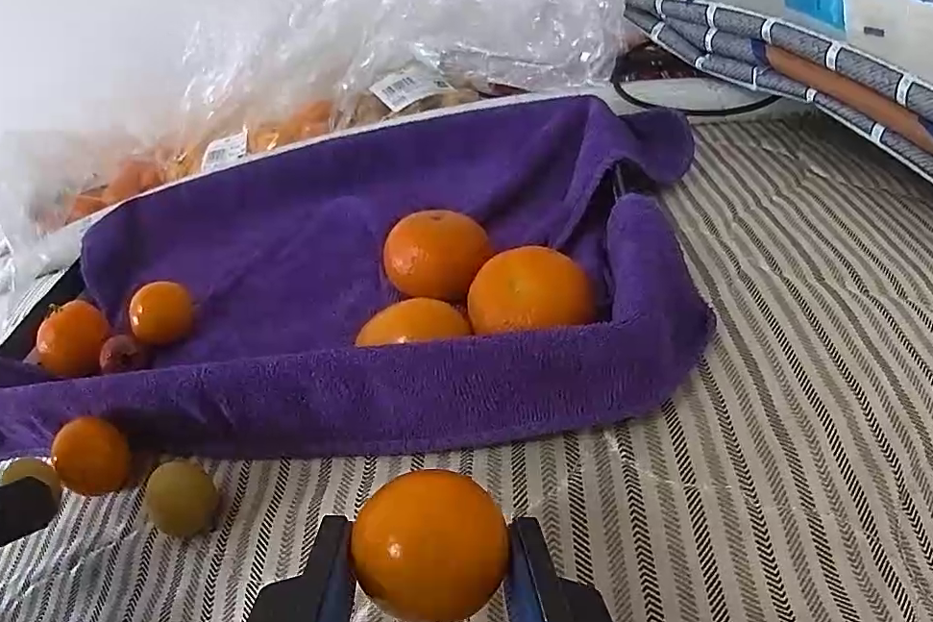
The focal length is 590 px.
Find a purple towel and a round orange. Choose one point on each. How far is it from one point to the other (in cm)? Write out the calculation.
Purple towel: at (276, 242), depth ~ 32.1 cm
Round orange: at (532, 286), depth ~ 17.4 cm
Offset across the image ~ 12.7 cm
Depth offset = 32.1 - 17.4 = 14.7 cm
Distance = sqrt(offset across the image**2 + depth offset**2) = sqrt(12.7**2 + 14.7**2) = 19.4 cm
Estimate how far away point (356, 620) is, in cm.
14.8
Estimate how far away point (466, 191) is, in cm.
28.8
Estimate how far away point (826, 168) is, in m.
0.250
